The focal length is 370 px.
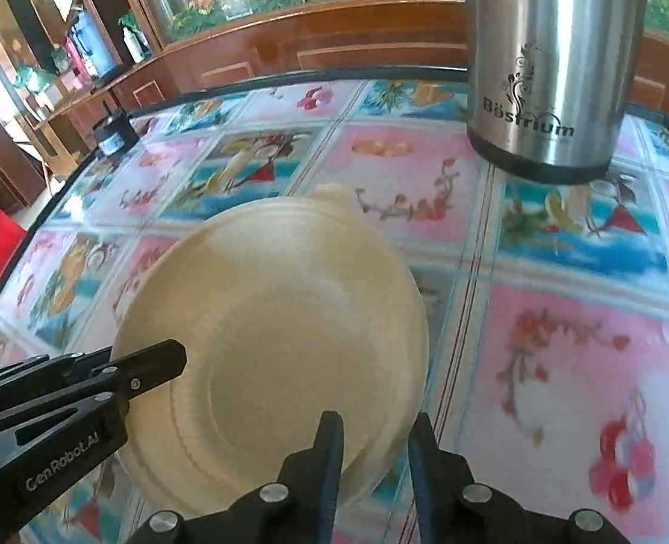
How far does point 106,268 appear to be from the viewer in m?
0.30

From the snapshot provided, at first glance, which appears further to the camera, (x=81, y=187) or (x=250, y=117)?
(x=81, y=187)

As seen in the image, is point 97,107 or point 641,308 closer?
point 641,308

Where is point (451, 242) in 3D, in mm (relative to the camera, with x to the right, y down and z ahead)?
(71, -19, 221)

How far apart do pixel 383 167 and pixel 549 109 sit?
13.1 cm

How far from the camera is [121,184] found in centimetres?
40.1

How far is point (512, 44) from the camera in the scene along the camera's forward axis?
181mm

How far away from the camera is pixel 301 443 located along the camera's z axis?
0.481ft

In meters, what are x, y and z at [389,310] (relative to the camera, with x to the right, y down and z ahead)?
(0.021, 0.014, 0.138)

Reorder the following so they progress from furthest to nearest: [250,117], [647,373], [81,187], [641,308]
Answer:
[81,187], [250,117], [641,308], [647,373]

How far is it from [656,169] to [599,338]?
0.648ft

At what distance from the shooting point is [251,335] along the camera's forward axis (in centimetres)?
17.7

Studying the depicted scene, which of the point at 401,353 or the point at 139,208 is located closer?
the point at 401,353

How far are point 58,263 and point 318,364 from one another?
371 mm

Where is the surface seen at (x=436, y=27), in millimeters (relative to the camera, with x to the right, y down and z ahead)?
(248, -678, 827)

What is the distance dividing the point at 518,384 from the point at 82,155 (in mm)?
2381

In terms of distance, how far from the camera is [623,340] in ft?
0.51

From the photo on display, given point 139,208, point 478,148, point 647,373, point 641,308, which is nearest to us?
point 647,373

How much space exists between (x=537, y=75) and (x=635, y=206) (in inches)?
4.84

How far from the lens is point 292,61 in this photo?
105.9 cm

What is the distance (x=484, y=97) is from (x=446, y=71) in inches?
6.52

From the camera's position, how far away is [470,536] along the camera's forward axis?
58 millimetres

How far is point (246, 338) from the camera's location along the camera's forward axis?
177 mm
